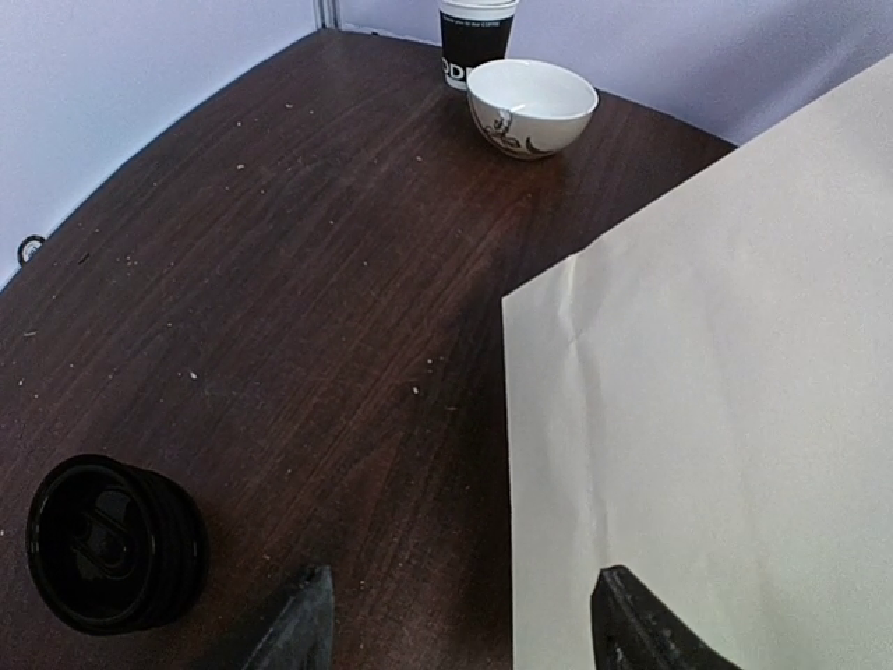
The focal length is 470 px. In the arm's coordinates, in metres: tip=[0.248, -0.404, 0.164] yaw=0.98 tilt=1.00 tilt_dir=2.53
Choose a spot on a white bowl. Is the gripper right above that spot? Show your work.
White bowl: at (522, 117)
Spot straight below the gripper: (454, 610)
Error right in the picture ≈ 0.048 m
Error up in the picture ≈ 0.334 m
Picture right, in the arm's axes = (cos(yaw), sin(yaw)) = (cos(0.98), sin(0.98)) = (0.557, 0.830)
Picture up, in the arm's axes = (-sin(yaw), cos(yaw)) = (-0.830, 0.557)
Move = error right × picture right + error up × picture up = 0.048 × (0.557, 0.830) + 0.334 × (-0.830, 0.557) = (-0.250, 0.226) m
Goal = tip + move = (0.248, -0.404) + (-0.250, 0.226) = (-0.002, -0.178) m
Distance to move = √((-0.250)² + 0.226²) = 0.337 m
Lined up (within 0.02 m)? 0.337 ≥ 0.02, so no
